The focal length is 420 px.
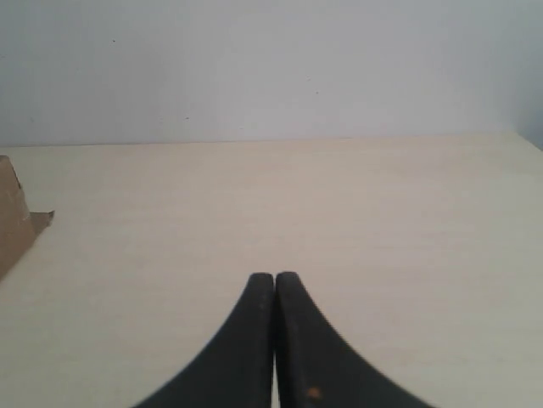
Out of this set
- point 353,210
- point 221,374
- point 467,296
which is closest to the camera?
point 221,374

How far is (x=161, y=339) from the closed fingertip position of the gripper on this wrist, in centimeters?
26.1

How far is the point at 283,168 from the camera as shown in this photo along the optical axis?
2.002ft

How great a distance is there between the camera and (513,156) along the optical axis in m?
0.64

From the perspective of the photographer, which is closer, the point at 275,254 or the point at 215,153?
the point at 275,254

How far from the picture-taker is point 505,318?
36.4cm

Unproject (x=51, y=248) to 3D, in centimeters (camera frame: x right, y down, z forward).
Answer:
(-23.4, 6.5, 45.2)

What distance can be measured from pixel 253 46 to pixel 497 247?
1.386 feet

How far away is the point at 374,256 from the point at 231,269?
14.9 cm

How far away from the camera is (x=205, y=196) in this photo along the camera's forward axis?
0.54 m

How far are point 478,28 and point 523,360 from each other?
19.27 inches

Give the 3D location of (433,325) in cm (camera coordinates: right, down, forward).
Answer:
(13.9, 11.6, 35.7)

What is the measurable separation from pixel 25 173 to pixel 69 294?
11.40 inches

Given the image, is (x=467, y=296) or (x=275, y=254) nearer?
(x=467, y=296)

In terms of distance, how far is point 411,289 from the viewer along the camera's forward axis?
1.294 ft

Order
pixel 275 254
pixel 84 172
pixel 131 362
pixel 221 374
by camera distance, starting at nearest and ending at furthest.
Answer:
pixel 221 374
pixel 131 362
pixel 275 254
pixel 84 172

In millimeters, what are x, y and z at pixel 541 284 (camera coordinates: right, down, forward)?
(257, 91, 400)

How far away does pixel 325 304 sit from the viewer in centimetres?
37.8

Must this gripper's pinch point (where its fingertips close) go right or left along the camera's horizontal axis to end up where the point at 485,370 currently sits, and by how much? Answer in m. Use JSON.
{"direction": "right", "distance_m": 0.162}

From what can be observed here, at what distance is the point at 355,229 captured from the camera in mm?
478

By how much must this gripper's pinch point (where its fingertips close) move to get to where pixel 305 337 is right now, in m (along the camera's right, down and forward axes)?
(0.005, -0.004, -0.038)

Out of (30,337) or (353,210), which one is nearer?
(30,337)

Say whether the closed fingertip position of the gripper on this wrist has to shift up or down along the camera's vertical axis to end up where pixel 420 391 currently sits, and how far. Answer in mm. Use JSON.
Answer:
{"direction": "down", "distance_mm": 113}

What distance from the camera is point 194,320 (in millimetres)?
364

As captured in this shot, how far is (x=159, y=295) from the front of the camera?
1.281 ft

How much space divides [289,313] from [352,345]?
274 mm

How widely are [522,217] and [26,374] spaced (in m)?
0.52
